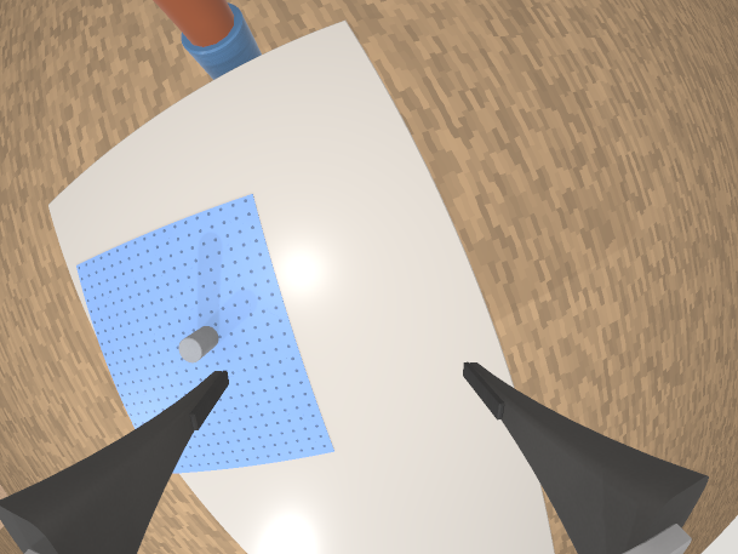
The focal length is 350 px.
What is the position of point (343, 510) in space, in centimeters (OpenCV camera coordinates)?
(-3.6, 36.2, 45.3)

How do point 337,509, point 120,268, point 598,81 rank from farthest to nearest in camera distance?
point 598,81
point 337,509
point 120,268

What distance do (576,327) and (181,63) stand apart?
1.769 m

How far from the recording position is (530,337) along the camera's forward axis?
3.780ft

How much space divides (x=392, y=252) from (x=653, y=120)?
1.586 metres

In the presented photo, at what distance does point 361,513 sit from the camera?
455 mm

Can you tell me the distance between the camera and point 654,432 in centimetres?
127.4

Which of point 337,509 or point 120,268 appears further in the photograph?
point 337,509

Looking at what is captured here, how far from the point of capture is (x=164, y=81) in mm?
970

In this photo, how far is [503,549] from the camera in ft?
1.602

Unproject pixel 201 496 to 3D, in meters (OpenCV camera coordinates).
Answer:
(-0.268, 0.356, 0.439)

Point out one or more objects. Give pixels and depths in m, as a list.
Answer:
- cylinder (198,343): 0.353 m

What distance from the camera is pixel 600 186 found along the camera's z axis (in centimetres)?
110.6

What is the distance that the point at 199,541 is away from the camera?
1.193 m

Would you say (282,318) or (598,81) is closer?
(282,318)

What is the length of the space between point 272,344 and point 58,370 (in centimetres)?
144.2

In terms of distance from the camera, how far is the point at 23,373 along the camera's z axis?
105.0 centimetres

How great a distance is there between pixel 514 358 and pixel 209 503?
41.94 inches
